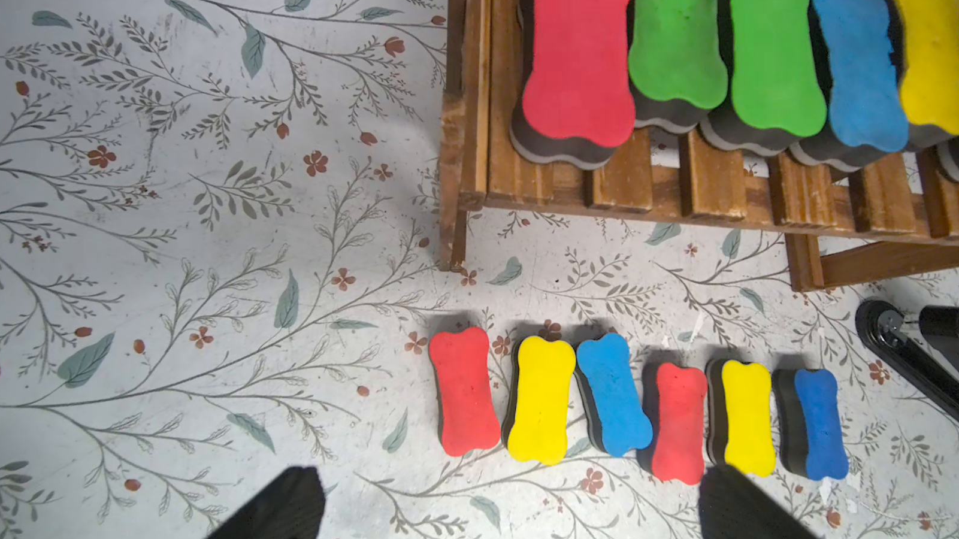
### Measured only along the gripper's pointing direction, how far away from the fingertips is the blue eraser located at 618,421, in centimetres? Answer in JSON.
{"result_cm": 12.6}

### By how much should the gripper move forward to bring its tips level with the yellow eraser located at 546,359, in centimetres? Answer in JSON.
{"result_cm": 14.3}

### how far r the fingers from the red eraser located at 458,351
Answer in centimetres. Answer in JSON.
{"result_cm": 15.8}

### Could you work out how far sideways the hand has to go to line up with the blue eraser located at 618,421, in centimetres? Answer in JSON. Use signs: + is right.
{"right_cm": 7.4}

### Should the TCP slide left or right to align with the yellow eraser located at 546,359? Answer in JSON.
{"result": "right"}

